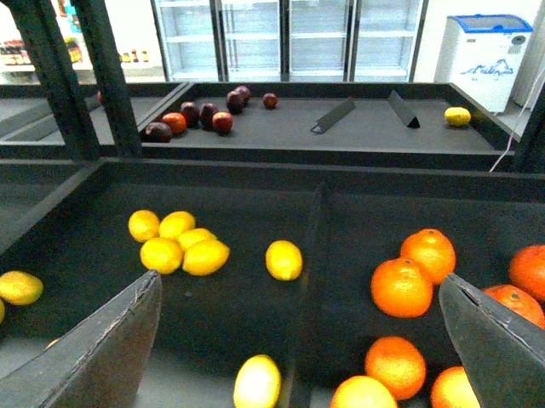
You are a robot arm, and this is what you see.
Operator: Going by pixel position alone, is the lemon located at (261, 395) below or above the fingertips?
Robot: below
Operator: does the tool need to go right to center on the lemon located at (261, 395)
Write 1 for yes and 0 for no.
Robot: 0
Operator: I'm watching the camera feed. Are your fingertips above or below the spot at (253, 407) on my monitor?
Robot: above
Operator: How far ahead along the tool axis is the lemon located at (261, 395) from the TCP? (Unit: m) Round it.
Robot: 0.17 meters
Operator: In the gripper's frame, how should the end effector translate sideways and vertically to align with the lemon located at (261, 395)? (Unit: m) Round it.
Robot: 0.02 meters to the left and 0.34 meters down
